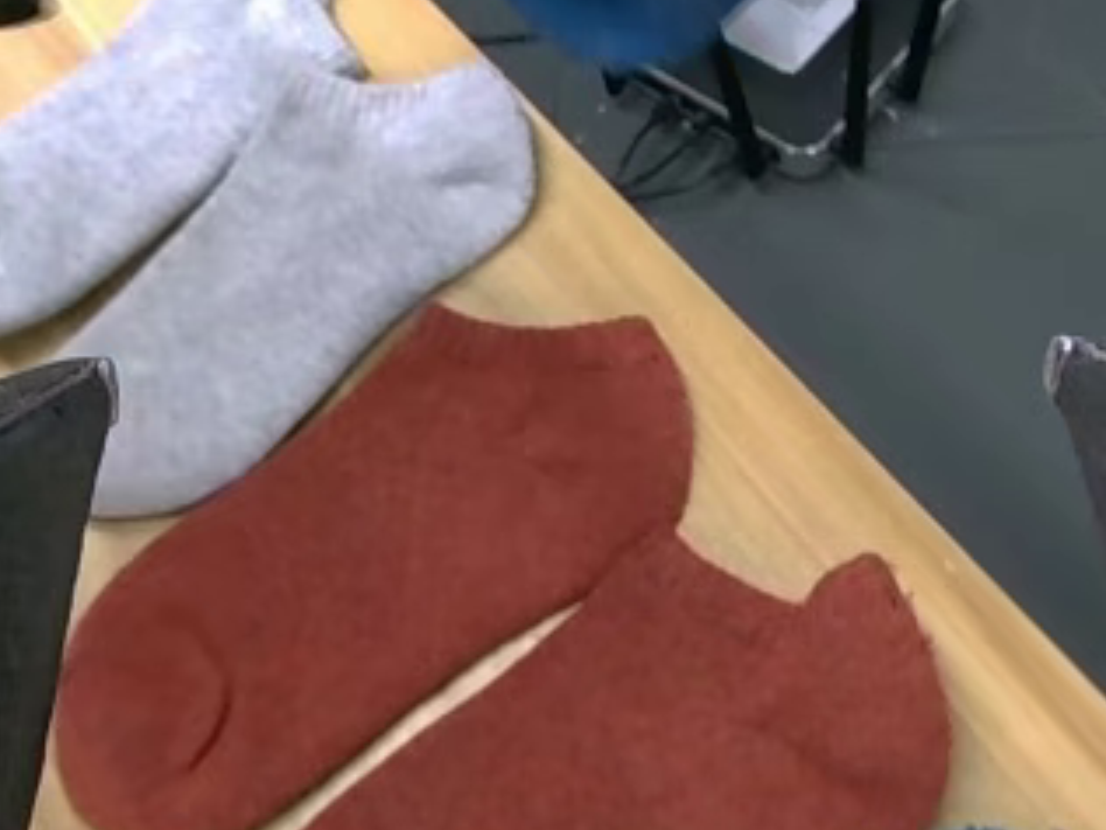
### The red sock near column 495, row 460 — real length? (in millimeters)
201 millimeters

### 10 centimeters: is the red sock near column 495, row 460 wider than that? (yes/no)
no

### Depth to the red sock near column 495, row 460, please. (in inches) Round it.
15 inches

